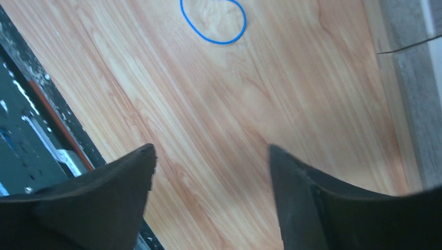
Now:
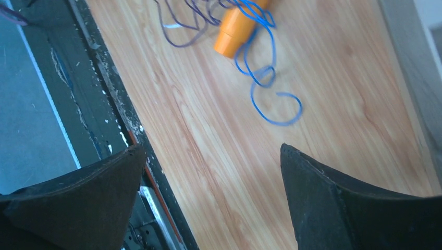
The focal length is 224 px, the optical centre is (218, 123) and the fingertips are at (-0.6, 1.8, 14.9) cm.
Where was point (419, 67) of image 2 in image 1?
out of view
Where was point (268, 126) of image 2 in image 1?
[205, 48]
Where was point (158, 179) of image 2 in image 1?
[81, 139]
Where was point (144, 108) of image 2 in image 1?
[41, 42]
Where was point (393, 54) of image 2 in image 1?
out of view
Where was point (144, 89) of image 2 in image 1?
[36, 15]
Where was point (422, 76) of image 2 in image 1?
out of view
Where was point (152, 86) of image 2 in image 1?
[47, 9]
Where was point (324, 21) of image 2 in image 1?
out of view
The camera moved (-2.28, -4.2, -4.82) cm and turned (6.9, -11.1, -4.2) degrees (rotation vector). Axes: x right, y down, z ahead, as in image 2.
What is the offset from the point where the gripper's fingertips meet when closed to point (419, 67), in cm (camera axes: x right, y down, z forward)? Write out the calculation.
Match in image 1: out of view, so can't triangulate
Depth by eye ≈ 16.6 cm
Right of the camera = (x - centre x) * depth / focal length = (419 - 218) * 16.6 / 224 = 14.9 cm
Down from the camera = (y - centre y) * depth / focal length = (67 - 123) * 16.6 / 224 = -4.2 cm
Offset = (right, down, depth) - fingertips = (14.9, -4.2, 16.6) - (-0.6, 1.8, 14.9) = (15.5, -6.0, 1.7) cm
Between the fingers? no
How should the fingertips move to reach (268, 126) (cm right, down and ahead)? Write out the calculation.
Match in image 1: (205, 48)
Lens distortion: small
With the camera's turn undone = (205, 48) rotated by (-6.9, 11.1, 4.2) degrees = (253, 77)
Disparity in y = 77 - 126 = -49 px
Pixels from centre = 77 - 123 = -46 px
Depth = (focal length * move down - pixels from centre * move ahead) / disparity = (224 * (-4.2) - (-46) * (-4.82)) / (-49) = (-940.8 - 221.72) / (-49) = -1162.52 / (-49) = 23.7 cm
Right of the camera = (x - centre x) * depth / focal length = (268 - 218) * 23.7 / 224 = 5.3 cm
Down from the camera = (y - centre y) * depth / focal length = (126 - 123) * 23.7 / 224 = 0.3 cm
Offset = (right, down, depth) - fingertips = (5.3, 0.3, 23.7) - (-0.6, 1.8, 14.9) = (5.9, -1.5, 8.8) cm
Between the fingers? no
